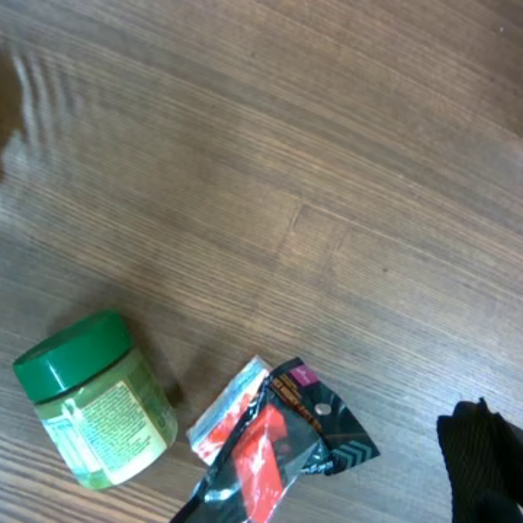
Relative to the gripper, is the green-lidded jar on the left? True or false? true
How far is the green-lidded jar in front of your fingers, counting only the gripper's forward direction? approx. 12.2cm
